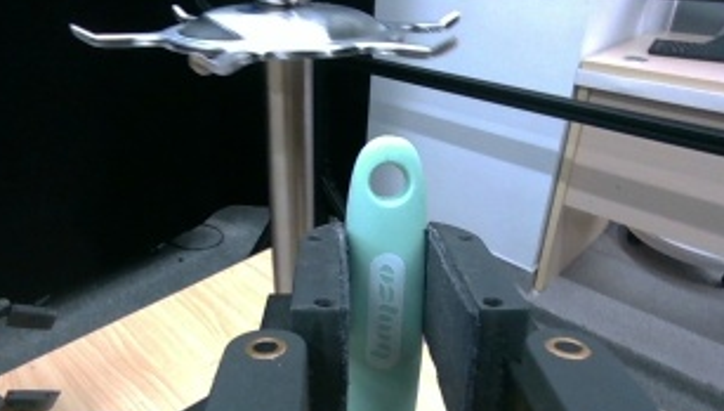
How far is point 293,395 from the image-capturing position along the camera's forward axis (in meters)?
0.059

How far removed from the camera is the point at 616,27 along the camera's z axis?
1.513 metres

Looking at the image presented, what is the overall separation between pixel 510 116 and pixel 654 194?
1.437ft

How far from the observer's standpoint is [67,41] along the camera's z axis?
1352mm

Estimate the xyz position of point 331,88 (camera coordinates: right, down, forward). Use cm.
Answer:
(-10.0, -37.1, 165.8)

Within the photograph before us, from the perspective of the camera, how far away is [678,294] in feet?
5.573

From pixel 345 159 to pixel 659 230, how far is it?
94.4 centimetres

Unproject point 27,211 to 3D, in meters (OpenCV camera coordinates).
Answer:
(-0.957, 0.017, 1.418)

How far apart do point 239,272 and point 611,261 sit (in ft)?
5.180

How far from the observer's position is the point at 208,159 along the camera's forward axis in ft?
6.098

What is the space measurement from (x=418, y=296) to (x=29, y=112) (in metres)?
1.547

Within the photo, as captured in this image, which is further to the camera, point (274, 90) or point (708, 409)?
point (708, 409)

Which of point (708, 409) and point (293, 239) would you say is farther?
point (708, 409)

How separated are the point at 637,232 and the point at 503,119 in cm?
76.4

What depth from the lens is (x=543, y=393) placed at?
6.3 cm

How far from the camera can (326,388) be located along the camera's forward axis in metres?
0.077

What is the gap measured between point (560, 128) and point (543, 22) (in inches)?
11.34

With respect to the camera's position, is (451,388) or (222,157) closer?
(451,388)

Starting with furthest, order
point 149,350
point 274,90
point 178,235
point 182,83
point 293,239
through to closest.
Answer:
point 178,235, point 182,83, point 149,350, point 293,239, point 274,90

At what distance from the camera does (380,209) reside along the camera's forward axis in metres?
0.098

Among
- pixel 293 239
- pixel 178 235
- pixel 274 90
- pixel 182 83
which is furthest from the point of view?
pixel 178 235

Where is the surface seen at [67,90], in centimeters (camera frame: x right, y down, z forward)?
(-81.6, -31.6, 139.5)

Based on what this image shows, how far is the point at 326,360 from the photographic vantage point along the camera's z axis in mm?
76
